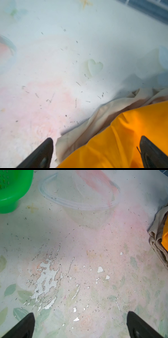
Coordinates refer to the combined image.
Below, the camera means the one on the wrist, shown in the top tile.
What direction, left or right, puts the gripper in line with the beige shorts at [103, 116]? right
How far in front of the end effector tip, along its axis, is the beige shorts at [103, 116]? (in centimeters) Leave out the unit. 7.6
